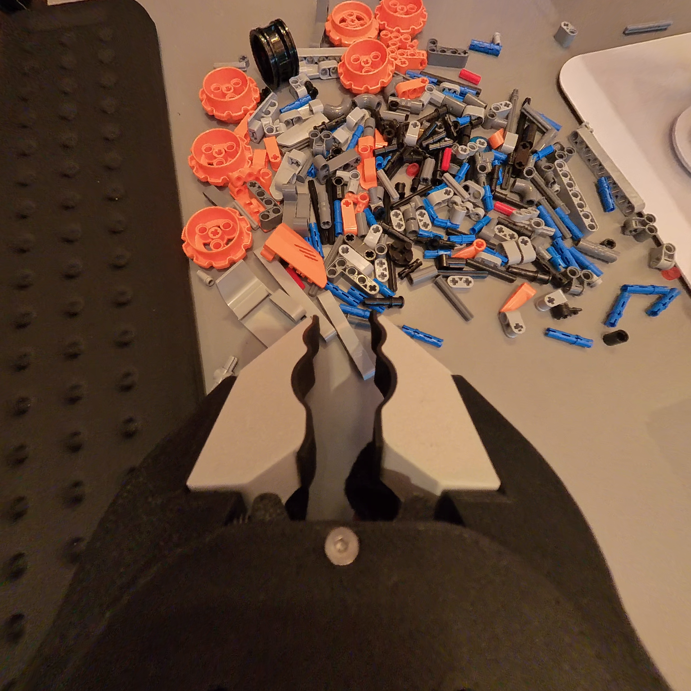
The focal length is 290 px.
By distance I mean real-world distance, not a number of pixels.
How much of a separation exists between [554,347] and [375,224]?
0.125 metres

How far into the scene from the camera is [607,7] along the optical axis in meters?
0.243

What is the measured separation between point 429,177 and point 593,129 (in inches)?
4.89

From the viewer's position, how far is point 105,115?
0.177 metres

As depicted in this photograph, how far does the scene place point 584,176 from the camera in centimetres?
19.7

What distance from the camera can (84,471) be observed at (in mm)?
126

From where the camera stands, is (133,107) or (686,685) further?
(133,107)

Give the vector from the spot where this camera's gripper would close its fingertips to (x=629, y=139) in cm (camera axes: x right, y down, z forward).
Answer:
(19.7, -12.9, 5.0)

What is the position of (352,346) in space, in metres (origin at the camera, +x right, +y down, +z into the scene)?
(0.004, 0.000, 0.161)

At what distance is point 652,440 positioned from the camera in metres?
0.153

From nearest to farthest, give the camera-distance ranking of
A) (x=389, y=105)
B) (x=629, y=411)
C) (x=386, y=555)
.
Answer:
(x=386, y=555), (x=629, y=411), (x=389, y=105)

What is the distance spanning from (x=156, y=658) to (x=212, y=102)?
264 mm

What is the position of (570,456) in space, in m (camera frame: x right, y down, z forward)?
(0.117, 0.058, 0.150)

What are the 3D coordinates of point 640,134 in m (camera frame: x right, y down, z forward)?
(0.207, -0.148, 0.204)

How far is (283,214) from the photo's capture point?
0.579ft

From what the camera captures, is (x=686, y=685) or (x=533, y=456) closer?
(x=533, y=456)

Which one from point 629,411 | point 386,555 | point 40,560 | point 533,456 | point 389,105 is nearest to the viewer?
point 386,555

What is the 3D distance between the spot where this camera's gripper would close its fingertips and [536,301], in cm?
11.6

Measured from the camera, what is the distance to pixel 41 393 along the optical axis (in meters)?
0.134

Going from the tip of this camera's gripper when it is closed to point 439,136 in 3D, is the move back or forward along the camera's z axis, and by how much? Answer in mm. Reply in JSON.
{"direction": "forward", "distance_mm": 38}

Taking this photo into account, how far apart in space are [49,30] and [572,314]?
1.262ft

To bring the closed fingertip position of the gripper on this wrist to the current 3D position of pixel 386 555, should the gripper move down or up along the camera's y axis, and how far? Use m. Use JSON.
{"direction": "down", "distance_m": 0.050}

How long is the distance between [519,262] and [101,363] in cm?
23.3

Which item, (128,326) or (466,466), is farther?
(128,326)

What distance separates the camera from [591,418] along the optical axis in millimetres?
156

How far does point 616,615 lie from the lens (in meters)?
0.045

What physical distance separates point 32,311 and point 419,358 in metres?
0.188
